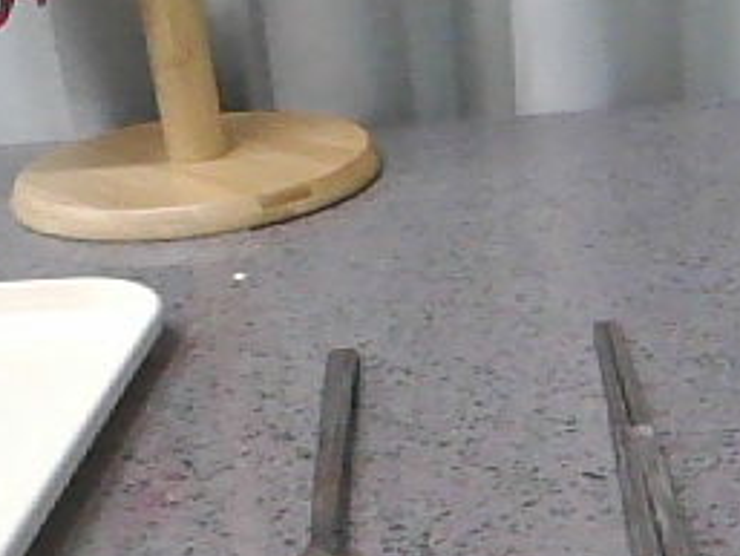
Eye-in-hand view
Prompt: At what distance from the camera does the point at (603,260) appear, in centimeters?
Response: It's roughly 48 cm from the lens.

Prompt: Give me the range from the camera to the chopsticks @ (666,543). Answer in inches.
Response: Around 12 in.

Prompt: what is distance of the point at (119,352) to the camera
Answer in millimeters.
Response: About 410 mm.

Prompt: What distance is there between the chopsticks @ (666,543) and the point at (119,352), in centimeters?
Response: Close to 17 cm.

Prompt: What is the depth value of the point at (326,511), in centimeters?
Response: Somewhere near 33 cm.

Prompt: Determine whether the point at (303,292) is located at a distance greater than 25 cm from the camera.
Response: Yes.

